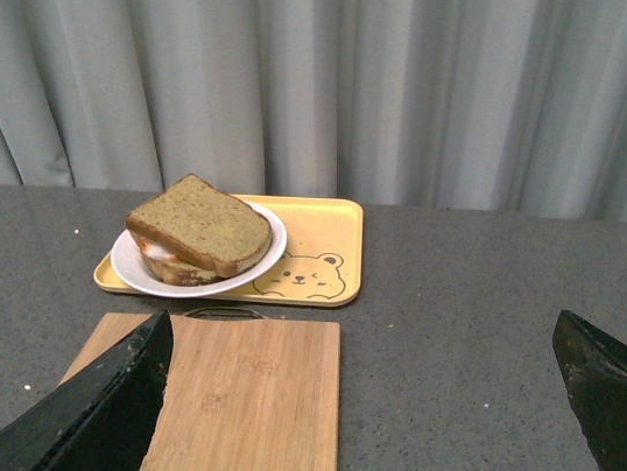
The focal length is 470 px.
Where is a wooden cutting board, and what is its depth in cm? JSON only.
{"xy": [248, 421], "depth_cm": 36.5}
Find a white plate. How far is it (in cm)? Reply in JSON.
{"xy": [129, 267], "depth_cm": 52.6}
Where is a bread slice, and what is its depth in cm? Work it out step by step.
Pixel: (199, 223)
Endpoints: (152, 198), (261, 256)
Span in the image = sqrt((261 - 152)**2 + (256 - 198)**2) = 123 px
Actual span ~ 14.1 cm
Depth = focal length * actual span / span in the image = 470 * 14.1 / 123 = 53.9 cm
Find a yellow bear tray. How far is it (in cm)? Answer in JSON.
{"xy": [318, 269], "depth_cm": 56.0}
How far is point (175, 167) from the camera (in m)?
0.72
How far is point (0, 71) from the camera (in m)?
0.64
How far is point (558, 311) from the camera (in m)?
0.50
